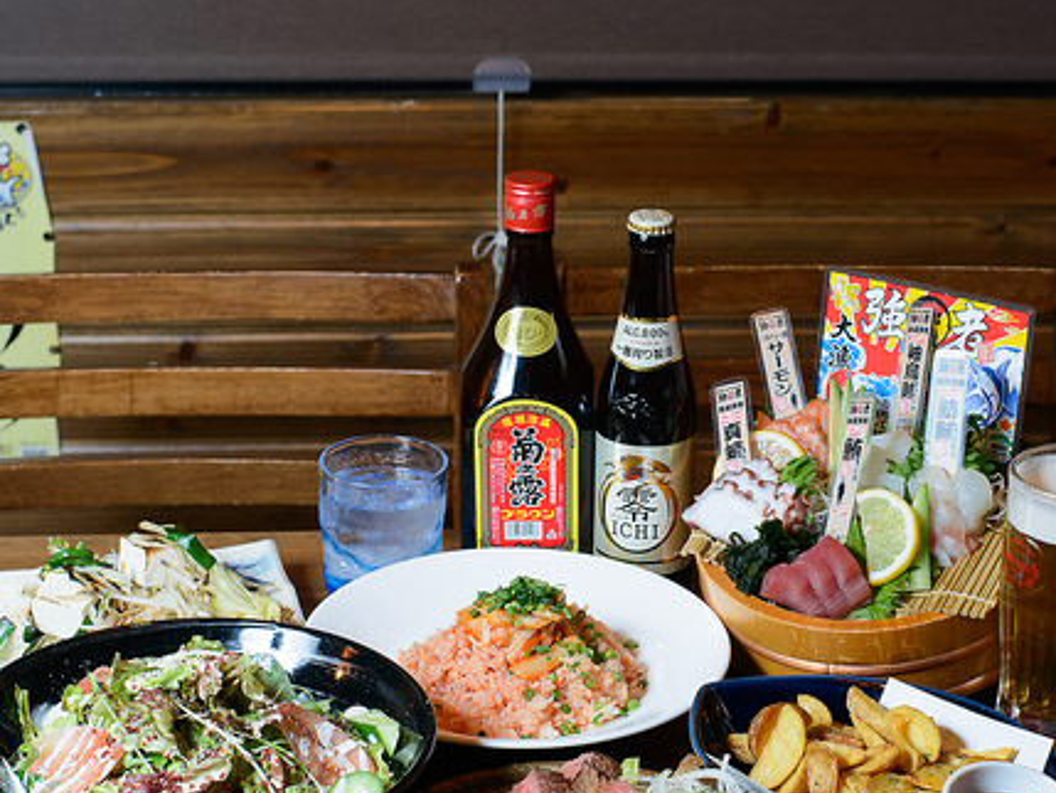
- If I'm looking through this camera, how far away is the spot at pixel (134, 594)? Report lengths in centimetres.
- 134.4 cm
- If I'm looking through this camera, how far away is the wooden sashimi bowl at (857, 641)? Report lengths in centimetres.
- 124.2 cm
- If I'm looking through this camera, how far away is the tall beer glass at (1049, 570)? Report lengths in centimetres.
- 119.7 cm
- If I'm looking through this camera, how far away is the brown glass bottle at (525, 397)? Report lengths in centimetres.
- 140.5 cm
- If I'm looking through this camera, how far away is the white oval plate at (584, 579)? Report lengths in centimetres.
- 140.9 cm
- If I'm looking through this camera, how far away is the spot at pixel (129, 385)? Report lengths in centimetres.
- 172.4 cm
